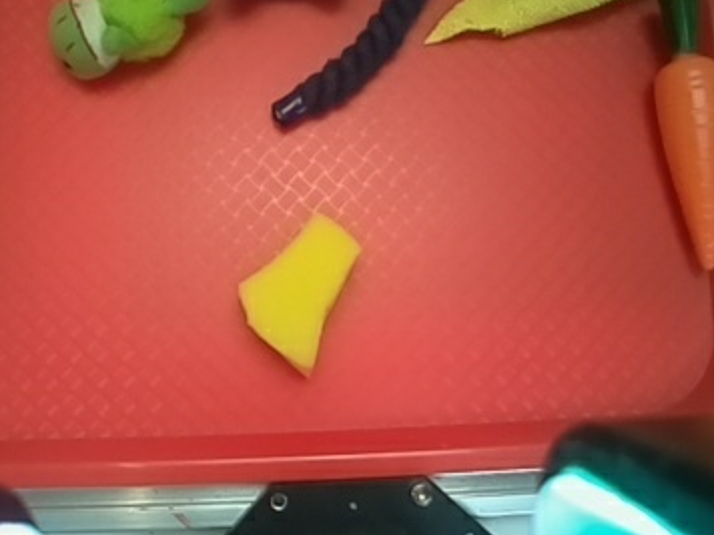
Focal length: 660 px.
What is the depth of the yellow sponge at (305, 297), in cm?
26.2
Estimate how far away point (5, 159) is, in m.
0.295
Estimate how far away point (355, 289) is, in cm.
29.2
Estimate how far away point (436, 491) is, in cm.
26.8
